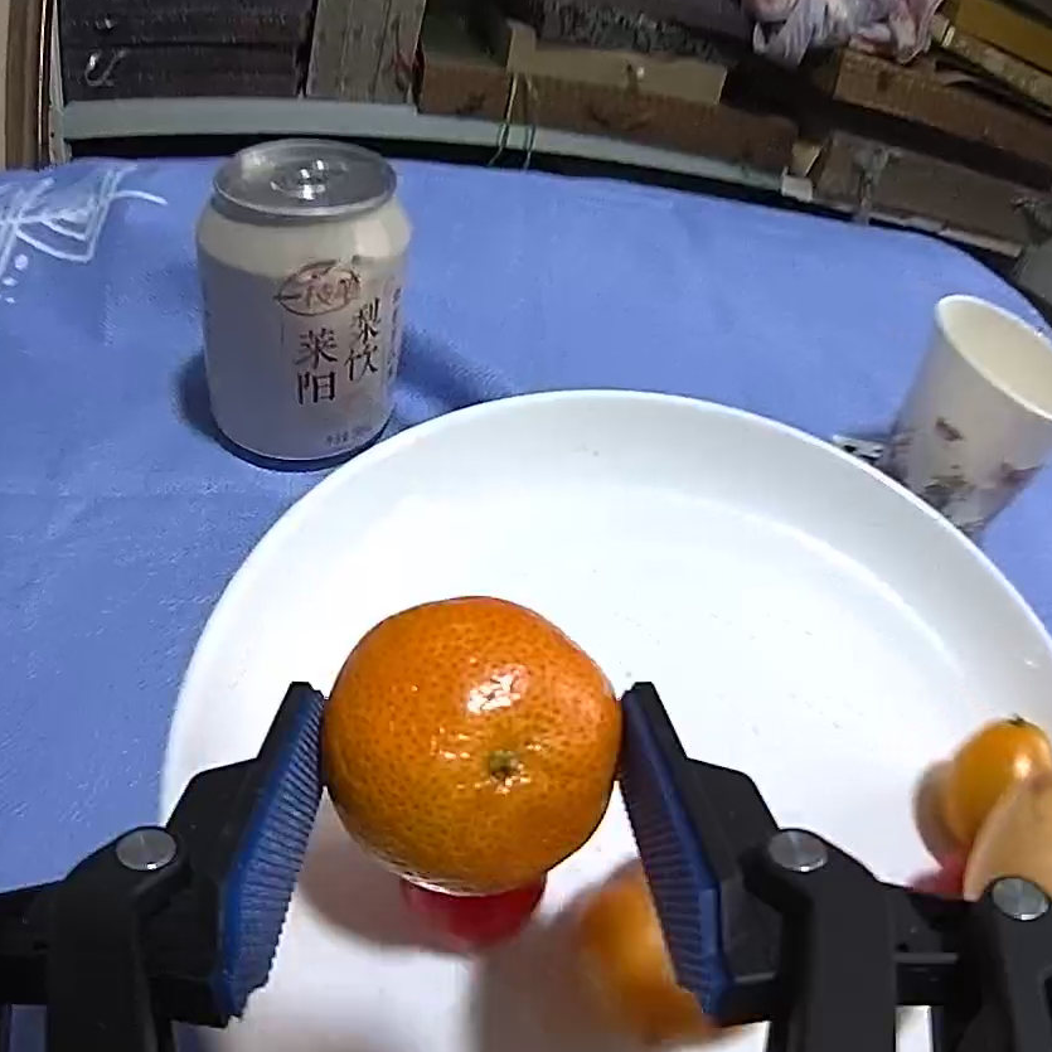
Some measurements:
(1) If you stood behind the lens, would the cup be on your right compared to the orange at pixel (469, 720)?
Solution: Yes
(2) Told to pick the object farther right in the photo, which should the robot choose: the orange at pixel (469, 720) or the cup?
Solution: The cup
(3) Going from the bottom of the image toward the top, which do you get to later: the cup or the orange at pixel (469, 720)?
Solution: The cup
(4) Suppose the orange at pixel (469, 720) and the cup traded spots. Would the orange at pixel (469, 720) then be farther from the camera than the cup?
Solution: Yes
